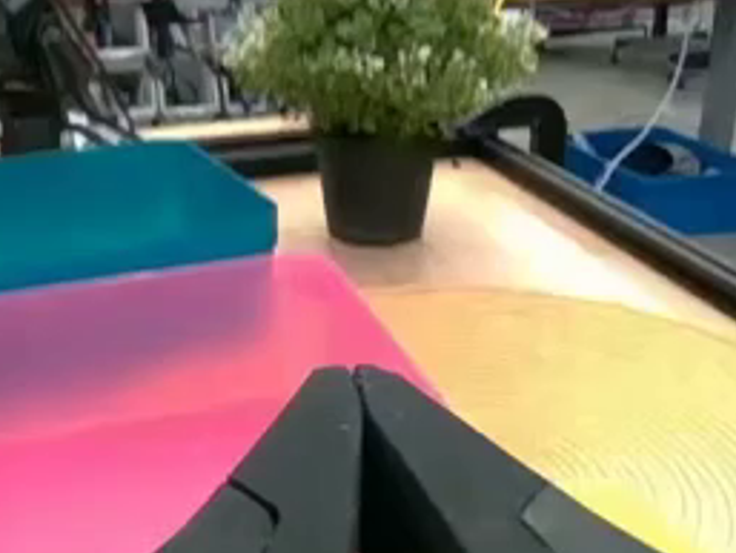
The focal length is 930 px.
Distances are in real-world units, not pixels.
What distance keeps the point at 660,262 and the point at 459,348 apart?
189mm

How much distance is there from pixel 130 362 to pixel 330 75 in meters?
0.220

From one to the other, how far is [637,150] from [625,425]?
10.575ft

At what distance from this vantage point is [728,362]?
0.505 m

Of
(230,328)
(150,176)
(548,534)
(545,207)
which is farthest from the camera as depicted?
(545,207)

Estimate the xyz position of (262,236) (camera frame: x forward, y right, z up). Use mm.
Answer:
(498, -59, 22)

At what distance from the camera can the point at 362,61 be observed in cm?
54.6

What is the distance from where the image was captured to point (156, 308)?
1.399 feet

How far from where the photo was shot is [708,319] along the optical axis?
55.3 centimetres

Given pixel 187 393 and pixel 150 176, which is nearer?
pixel 187 393

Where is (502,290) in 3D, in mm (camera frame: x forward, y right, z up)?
(582, 81, -8)

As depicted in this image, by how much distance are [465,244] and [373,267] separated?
0.077 metres

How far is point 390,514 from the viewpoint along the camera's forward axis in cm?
8.4

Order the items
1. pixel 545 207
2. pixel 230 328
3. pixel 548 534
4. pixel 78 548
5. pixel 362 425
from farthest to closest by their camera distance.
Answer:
pixel 545 207 → pixel 230 328 → pixel 78 548 → pixel 362 425 → pixel 548 534

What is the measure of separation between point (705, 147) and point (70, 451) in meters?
3.362

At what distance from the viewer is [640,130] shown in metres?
3.543

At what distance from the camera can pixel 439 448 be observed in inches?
3.26

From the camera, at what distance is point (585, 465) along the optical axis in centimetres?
41.9

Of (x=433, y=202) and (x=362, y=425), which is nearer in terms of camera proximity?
(x=362, y=425)

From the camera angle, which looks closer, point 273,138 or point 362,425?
point 362,425

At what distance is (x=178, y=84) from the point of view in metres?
2.784

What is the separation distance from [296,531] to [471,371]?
1.411ft

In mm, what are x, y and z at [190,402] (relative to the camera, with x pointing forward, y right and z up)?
(445, -87, -61)
